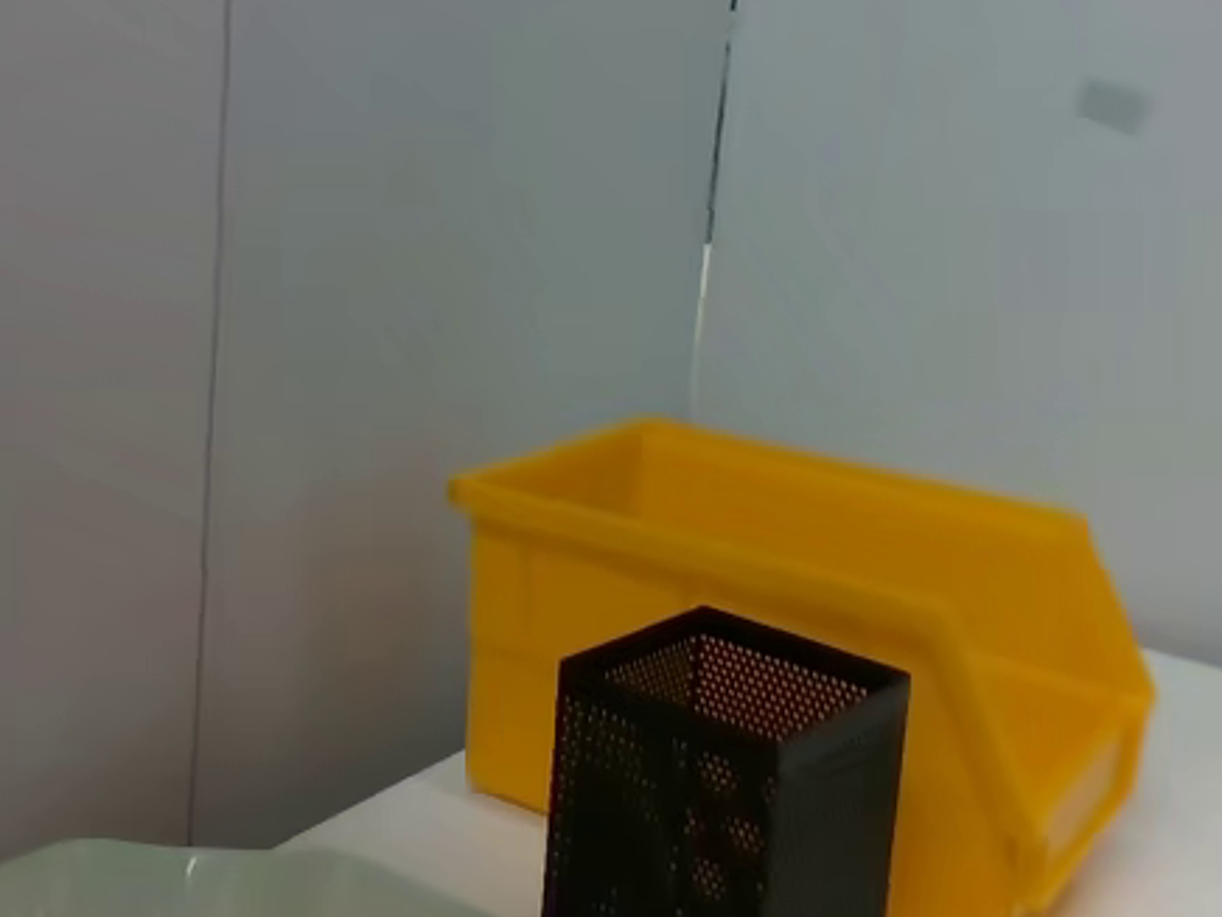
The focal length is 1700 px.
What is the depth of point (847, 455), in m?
0.903
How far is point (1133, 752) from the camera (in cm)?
59.4
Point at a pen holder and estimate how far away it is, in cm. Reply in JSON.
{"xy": [724, 823], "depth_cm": 43.0}
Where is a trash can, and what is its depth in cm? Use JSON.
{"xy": [836, 601], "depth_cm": 51.5}
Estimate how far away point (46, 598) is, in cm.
53.3
